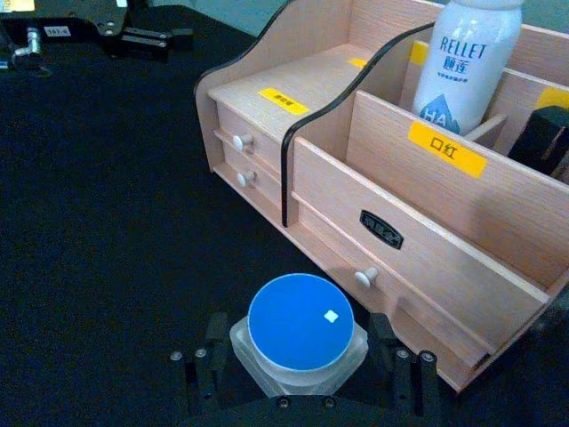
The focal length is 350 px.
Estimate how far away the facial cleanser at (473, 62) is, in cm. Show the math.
Actual size ≈ 4.3 cm
Endpoints: (429, 50), (503, 71)
Size in pixels = √((503 - 429)² + (71 - 50)²) = 77 px
Distance = focal length × actual size / size in pixels = 350 × 4.3 / 77 = 19.5 cm
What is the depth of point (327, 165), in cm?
21.4
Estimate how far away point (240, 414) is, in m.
0.10
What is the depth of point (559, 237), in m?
0.18
